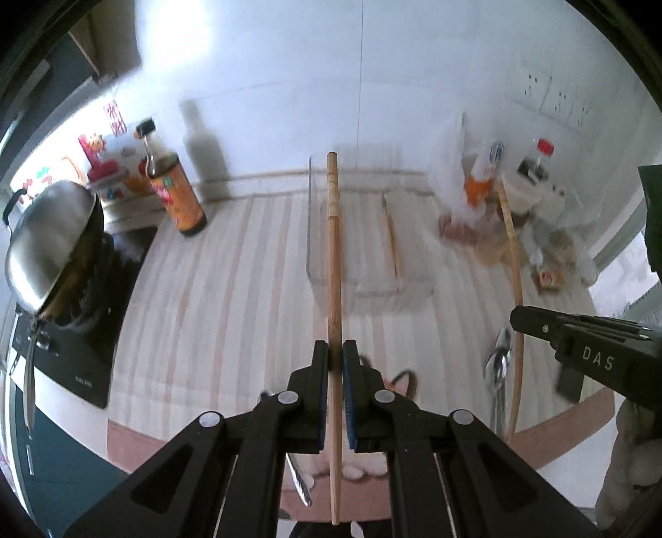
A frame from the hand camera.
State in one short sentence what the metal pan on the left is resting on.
The metal pan is on the black stove.
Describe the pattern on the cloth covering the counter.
Pale stripes
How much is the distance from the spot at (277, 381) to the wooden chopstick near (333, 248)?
8.6 inches
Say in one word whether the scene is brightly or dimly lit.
Brightly
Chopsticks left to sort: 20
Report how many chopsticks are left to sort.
20 chopsticks
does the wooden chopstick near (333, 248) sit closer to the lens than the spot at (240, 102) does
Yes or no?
yes
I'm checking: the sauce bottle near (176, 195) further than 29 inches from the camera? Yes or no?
no
